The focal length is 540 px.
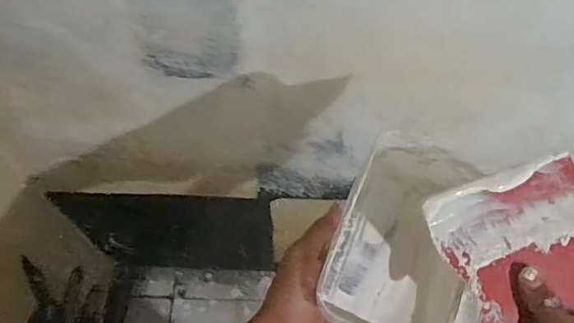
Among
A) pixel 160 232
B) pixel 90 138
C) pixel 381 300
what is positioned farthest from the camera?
pixel 160 232

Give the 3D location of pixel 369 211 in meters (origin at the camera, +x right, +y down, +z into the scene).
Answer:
(0.074, 0.044, 0.471)

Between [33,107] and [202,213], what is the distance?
2.220 ft

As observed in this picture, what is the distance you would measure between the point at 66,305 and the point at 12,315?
150 millimetres

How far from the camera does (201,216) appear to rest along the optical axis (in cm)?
142.0

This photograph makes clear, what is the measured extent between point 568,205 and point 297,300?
217 millimetres

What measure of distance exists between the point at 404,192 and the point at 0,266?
2.425 ft

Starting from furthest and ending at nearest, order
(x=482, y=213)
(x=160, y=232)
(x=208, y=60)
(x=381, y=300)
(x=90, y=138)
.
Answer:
(x=160, y=232)
(x=90, y=138)
(x=208, y=60)
(x=381, y=300)
(x=482, y=213)

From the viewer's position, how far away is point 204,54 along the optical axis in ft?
2.12

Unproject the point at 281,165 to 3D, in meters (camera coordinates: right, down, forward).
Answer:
(-0.008, 0.007, 0.895)

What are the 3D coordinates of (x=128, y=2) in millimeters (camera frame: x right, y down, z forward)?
(-168, -170, 580)

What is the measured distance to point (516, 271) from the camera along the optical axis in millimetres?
374

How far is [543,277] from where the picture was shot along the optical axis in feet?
1.23

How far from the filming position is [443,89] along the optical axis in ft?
2.20

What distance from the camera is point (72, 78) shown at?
75.1cm

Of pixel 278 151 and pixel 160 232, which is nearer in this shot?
pixel 278 151

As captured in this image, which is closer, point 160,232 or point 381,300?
point 381,300

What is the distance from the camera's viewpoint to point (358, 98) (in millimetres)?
699

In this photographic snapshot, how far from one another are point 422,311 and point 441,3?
298 mm

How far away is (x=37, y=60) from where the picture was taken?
71.7 centimetres

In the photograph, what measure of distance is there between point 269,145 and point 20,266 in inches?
18.91

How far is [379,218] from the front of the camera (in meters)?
0.47

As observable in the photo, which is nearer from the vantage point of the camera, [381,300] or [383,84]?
[381,300]
